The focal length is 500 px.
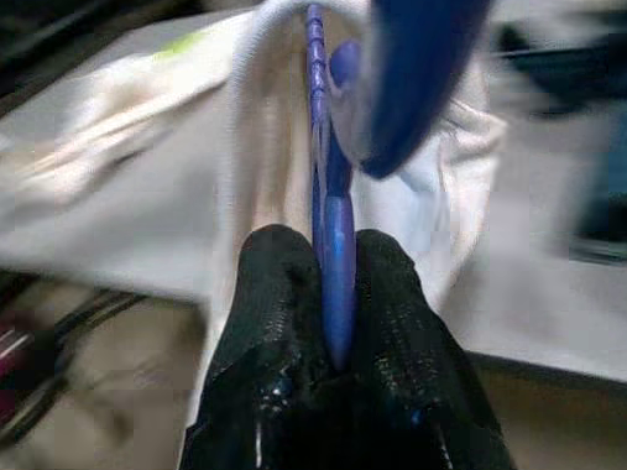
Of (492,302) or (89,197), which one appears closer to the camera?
(492,302)

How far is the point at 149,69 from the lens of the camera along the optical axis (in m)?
0.654

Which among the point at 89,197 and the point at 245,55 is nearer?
the point at 245,55

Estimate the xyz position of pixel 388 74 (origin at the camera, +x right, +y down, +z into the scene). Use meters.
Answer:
(0.008, -0.018, 0.056)

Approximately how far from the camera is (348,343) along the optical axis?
0.069 meters

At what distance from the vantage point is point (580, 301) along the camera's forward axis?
10.86 inches

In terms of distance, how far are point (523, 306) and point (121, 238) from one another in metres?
0.342

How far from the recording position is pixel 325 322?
70 mm

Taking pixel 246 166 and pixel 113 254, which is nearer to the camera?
pixel 246 166

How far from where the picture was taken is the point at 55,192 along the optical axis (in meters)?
0.547

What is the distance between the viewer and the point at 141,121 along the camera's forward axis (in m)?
0.558

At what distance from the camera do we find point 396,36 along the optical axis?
0.052m

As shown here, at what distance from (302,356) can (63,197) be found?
0.556 m

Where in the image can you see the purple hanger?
(324, 212)

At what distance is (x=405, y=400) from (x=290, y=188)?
0.322ft

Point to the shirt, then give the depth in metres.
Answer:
(266,100), 0.129 metres

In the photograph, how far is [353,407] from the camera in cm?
6.4

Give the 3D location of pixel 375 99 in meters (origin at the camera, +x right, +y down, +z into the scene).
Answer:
(0.007, -0.016, 0.061)
